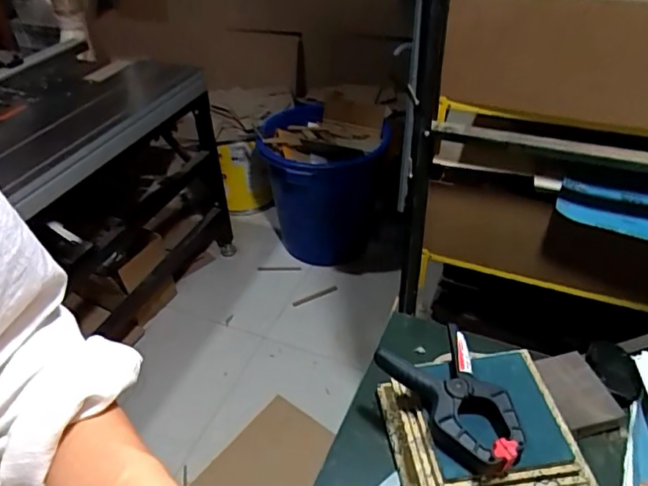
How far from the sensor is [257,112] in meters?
1.944

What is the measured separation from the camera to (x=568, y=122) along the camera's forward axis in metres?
0.736

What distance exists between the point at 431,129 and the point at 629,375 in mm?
426

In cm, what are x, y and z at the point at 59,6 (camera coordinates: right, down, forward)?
(-88.4, -78.9, 171.8)

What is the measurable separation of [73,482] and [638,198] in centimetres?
83.0

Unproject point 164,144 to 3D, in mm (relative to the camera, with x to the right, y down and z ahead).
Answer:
(-550, -336, 1773)

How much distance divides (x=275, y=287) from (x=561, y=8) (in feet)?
4.785

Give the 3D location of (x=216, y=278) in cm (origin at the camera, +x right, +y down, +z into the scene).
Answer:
(-40.9, 13.6, 197.4)

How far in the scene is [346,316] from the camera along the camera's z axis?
1.749 meters

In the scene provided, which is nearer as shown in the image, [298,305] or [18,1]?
[298,305]

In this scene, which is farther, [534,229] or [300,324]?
[300,324]

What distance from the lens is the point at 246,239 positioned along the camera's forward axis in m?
2.103

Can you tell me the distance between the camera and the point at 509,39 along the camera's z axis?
69.0 centimetres

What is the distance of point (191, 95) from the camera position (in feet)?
4.973

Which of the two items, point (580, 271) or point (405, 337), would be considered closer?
point (405, 337)

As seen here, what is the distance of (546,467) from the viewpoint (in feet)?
1.691

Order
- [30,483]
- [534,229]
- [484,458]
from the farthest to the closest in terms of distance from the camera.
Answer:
[534,229], [484,458], [30,483]

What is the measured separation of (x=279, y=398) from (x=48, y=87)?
1.108m

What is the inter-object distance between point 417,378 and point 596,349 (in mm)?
292

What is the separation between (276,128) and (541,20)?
128.7 cm

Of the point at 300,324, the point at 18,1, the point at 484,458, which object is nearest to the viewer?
the point at 484,458

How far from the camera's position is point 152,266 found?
165.1 centimetres

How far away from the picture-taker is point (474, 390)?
54.6cm
